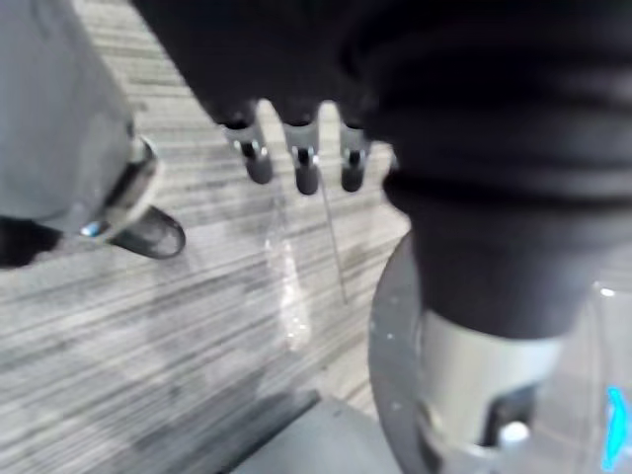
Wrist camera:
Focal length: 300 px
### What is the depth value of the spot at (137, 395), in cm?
The depth is 42.5cm.

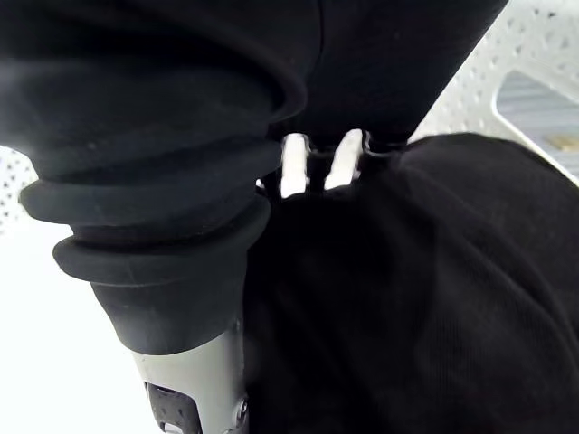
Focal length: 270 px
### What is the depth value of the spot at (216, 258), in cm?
The depth is 6.6cm.

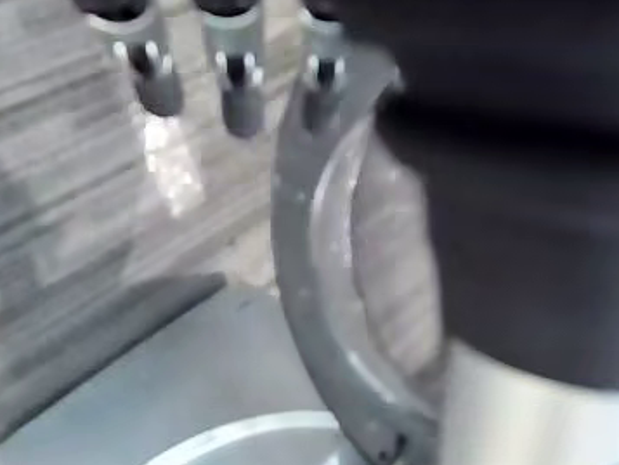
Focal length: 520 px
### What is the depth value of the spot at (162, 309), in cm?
The depth is 69.1cm.

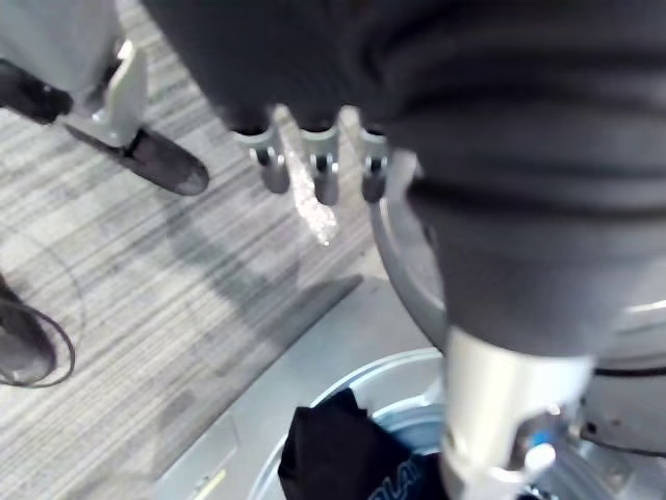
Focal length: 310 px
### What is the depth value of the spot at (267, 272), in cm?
The depth is 59.5cm.

